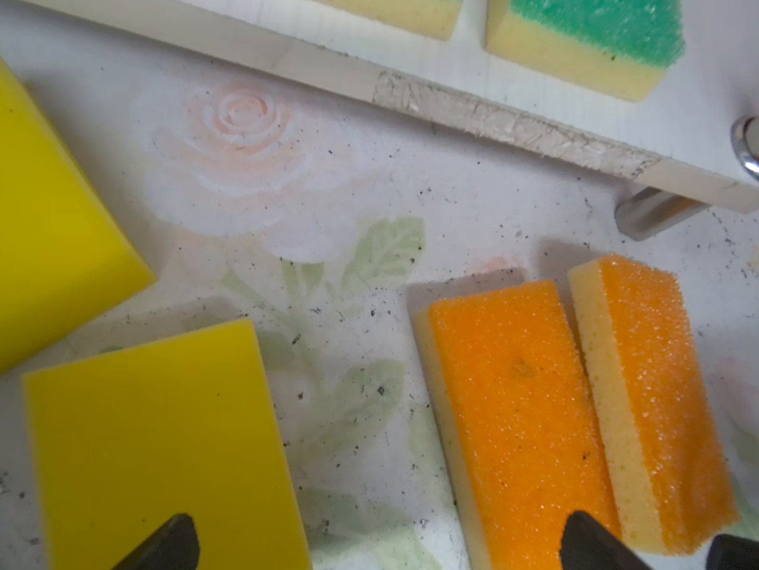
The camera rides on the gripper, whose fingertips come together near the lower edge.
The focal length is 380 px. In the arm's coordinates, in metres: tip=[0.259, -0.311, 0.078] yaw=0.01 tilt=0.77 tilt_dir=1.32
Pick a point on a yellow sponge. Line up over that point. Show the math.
Yellow sponge: pixel (155, 436)
Spot straight below the gripper: (339, 500)
Offset right in the image ≈ -0.065 m
Offset up in the image ≈ 0.024 m
Image right, in the arm's axes = (cos(yaw), sin(yaw)) = (cos(0.01), sin(0.01)) = (1.000, 0.010)
Image up, in the arm's axes = (-sin(yaw), cos(yaw)) = (-0.010, 1.000)
Move = offset right × image right + offset up × image up = -0.065 × (1.000, 0.010) + 0.024 × (-0.010, 1.000) = (-0.065, 0.023) m
Target = tip + move = (0.259, -0.311) + (-0.065, 0.023) = (0.194, -0.288) m
Length of the move = √((-0.065)² + 0.023²) = 0.069 m
Already lined up (within 0.02 m)? 0.069 ≥ 0.02, so no
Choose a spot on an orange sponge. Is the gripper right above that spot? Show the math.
Orange sponge: pixel (508, 387)
Spot straight below the gripper: (339, 500)
Offset right in the image ≈ 0.069 m
Offset up in the image ≈ 0.042 m
Image right, in the arm's axes = (cos(yaw), sin(yaw)) = (cos(0.01), sin(0.01)) = (1.000, 0.010)
Image up, in the arm's axes = (-sin(yaw), cos(yaw)) = (-0.010, 1.000)
Move = offset right × image right + offset up × image up = 0.069 × (1.000, 0.010) + 0.042 × (-0.010, 1.000) = (0.069, 0.043) m
Target = tip + move = (0.259, -0.311) + (0.069, 0.043) = (0.328, -0.268) m
Length of the move = √(0.069² + 0.043²) = 0.081 m
Lined up (within 0.02 m)? 0.081 ≥ 0.02, so no
